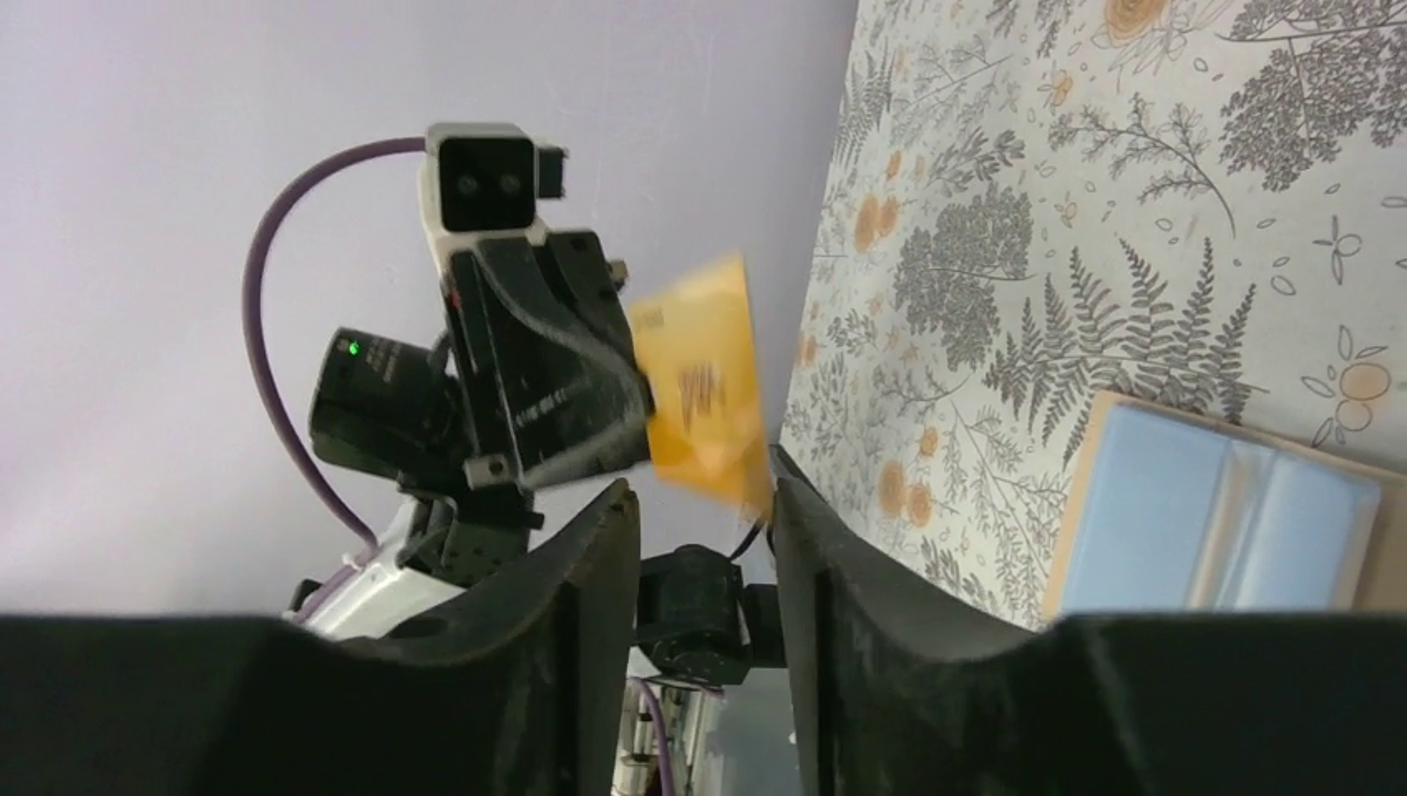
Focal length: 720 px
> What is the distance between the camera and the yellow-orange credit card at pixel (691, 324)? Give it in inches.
7.9 in.
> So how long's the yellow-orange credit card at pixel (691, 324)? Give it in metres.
0.061 m.
